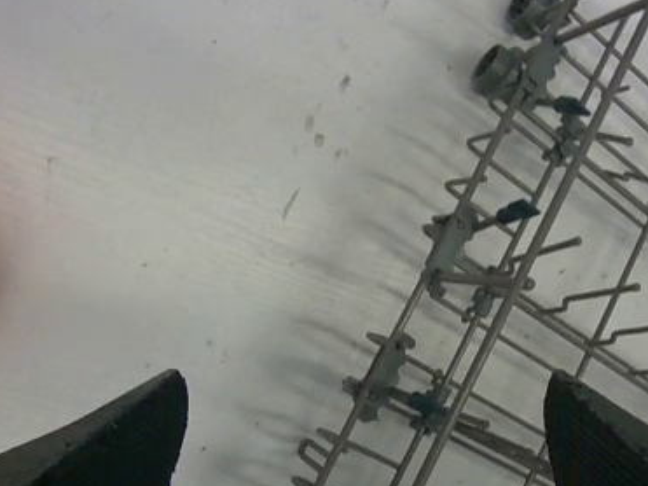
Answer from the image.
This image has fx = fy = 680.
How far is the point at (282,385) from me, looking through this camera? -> 0.400 m.
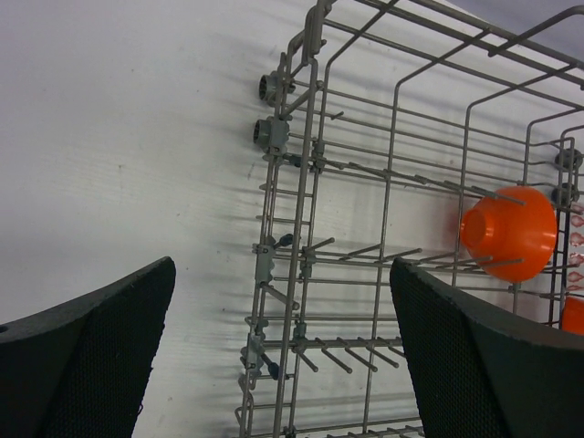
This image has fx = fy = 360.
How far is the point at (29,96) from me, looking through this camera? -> 0.309 m.
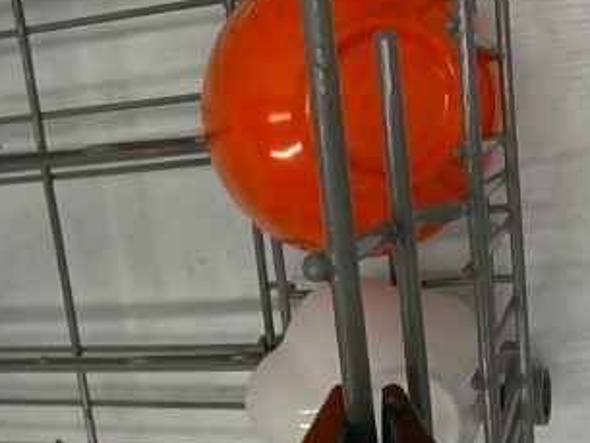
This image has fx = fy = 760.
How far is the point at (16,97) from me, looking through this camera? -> 0.416 m.
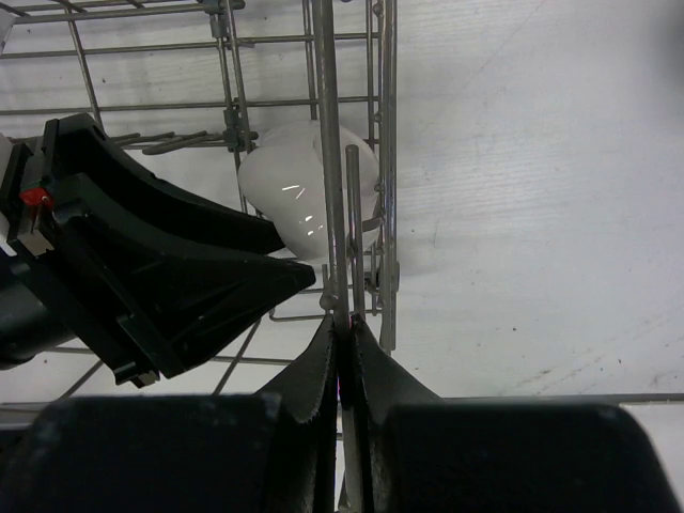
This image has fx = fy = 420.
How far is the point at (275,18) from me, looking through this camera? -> 0.305 m.
